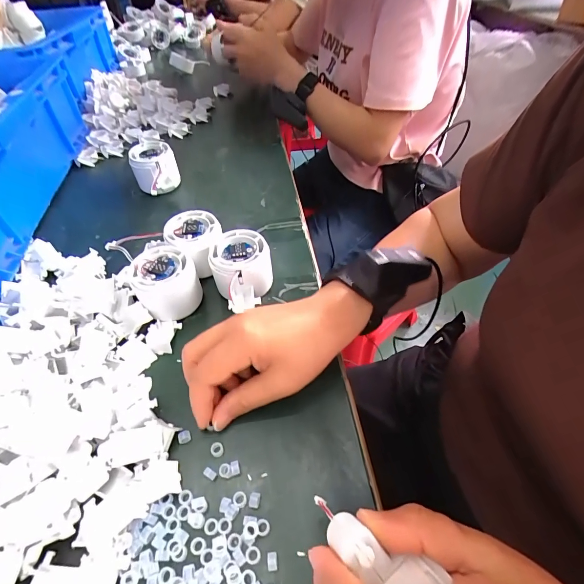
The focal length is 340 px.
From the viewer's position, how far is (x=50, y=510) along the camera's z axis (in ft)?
0.68

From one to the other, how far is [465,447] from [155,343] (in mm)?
305

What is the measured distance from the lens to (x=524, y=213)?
0.810 feet

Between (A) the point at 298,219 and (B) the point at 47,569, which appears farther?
(A) the point at 298,219

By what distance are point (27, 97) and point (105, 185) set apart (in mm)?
134

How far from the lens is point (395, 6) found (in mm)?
491

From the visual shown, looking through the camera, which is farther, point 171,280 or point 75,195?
point 75,195

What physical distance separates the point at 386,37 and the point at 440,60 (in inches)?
4.51

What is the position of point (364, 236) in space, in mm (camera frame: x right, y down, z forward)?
(157, -121, 731)

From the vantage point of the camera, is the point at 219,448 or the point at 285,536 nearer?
the point at 285,536

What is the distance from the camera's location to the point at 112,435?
9.27 inches

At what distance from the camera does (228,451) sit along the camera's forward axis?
24.8 cm

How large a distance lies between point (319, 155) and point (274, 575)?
35.74 inches

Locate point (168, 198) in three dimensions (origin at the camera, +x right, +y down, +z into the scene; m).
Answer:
(-0.175, -0.133, 0.478)

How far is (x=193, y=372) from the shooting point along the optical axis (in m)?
0.25

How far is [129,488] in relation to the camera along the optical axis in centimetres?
22.6

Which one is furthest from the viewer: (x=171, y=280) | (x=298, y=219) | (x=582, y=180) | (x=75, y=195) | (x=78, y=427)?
(x=75, y=195)

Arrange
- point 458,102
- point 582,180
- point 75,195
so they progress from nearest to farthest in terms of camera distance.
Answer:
point 582,180
point 75,195
point 458,102

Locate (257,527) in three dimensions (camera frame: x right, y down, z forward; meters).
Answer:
(-0.022, 0.150, 0.215)

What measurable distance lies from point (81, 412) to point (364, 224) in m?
0.63

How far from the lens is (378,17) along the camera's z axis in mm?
525

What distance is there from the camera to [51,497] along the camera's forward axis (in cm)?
21.2

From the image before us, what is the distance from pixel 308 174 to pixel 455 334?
65.9 centimetres
